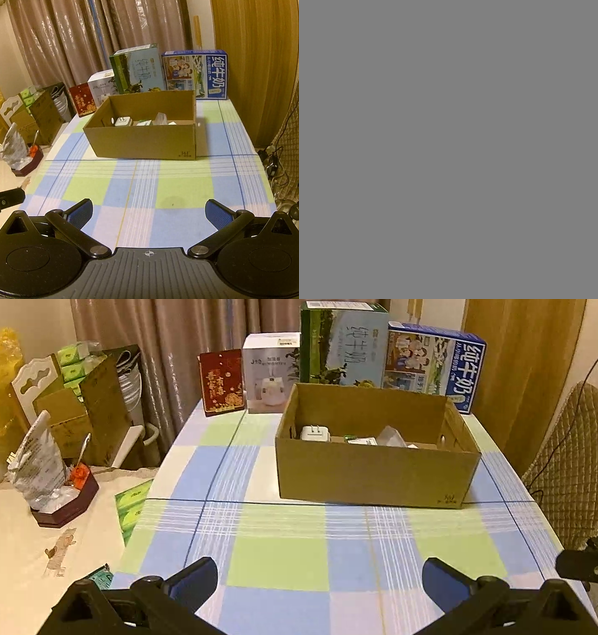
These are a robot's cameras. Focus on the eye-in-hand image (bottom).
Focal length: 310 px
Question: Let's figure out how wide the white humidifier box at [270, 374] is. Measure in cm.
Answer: 13.3

